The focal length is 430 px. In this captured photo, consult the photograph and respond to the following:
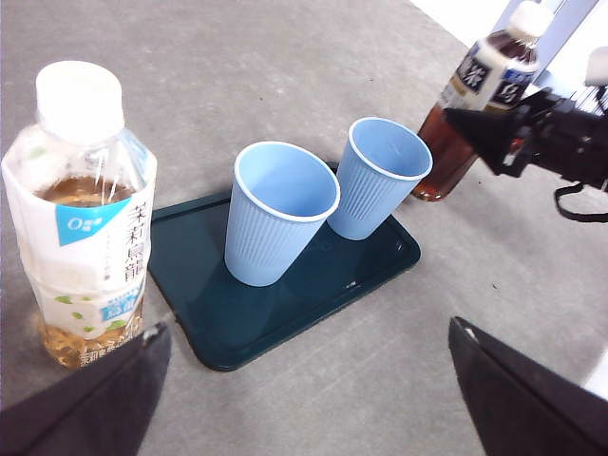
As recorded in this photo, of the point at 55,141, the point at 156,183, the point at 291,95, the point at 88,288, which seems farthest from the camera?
the point at 291,95

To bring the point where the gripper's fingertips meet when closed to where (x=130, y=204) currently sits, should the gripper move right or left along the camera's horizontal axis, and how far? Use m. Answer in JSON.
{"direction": "left", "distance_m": 0.084}

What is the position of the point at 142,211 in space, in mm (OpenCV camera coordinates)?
(-82, -8, 211)

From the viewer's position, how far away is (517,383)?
0.09 m

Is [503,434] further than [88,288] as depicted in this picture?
No

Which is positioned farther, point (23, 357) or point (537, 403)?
point (23, 357)

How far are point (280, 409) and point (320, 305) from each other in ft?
0.33

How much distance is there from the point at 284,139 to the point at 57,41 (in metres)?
0.29

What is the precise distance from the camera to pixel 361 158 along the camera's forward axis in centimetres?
37.7

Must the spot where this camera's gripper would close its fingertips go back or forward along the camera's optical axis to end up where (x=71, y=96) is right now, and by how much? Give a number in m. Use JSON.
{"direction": "forward", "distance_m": 0.043}

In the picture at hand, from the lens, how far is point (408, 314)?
0.42 metres

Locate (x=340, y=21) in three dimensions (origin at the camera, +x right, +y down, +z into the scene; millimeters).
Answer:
(55, -386, 806)

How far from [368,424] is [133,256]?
0.743ft

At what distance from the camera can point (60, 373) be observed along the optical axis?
29.6 centimetres

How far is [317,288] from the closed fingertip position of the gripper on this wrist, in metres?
0.28

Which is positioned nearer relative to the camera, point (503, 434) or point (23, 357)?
point (503, 434)

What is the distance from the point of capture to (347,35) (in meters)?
0.78

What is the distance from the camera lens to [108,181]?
192 mm

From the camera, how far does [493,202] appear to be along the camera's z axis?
595 millimetres

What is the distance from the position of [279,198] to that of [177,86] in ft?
0.82

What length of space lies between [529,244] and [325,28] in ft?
1.63

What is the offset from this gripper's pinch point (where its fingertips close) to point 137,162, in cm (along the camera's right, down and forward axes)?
(-8.2, -6.0, 7.8)

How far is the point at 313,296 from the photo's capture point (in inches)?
15.63

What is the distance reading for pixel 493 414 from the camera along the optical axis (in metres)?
0.10

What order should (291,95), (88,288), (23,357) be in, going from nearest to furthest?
(88,288) → (23,357) → (291,95)

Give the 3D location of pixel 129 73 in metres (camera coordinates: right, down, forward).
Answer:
(-0.216, -0.184, 0.515)

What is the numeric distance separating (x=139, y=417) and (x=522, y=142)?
387 millimetres
